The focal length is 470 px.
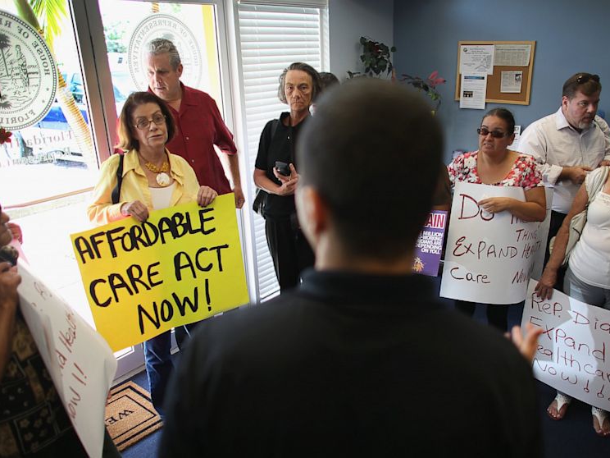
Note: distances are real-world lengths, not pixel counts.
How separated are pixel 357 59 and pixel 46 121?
7.69 feet

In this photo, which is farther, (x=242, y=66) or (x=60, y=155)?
(x=242, y=66)

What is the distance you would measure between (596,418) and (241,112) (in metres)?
2.57

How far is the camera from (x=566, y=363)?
7.19ft

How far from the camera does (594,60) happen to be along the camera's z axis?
10.1ft

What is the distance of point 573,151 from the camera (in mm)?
2624

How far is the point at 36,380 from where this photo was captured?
52.4 inches

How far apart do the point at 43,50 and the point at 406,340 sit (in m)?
2.07

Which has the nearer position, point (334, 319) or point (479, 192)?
point (334, 319)

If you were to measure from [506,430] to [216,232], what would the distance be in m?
1.74

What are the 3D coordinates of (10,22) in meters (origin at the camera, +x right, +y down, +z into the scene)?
(-1.14, -0.80, 1.92)

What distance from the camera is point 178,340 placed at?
251 cm

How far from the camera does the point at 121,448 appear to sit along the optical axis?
7.52 ft

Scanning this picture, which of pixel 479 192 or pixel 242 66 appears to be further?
pixel 242 66

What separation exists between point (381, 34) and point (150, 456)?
339 centimetres

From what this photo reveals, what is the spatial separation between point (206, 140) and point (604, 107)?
267cm

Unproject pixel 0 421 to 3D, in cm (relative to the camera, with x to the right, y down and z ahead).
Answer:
(-78, 50, 129)

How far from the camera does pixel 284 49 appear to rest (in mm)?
3188

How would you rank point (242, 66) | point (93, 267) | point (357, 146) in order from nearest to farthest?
point (357, 146)
point (93, 267)
point (242, 66)

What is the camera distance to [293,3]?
3.10 meters

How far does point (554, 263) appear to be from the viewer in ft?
7.09

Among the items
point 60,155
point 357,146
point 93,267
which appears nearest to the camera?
point 357,146

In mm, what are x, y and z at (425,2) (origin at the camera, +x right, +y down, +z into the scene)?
(973, -1815, 3741)
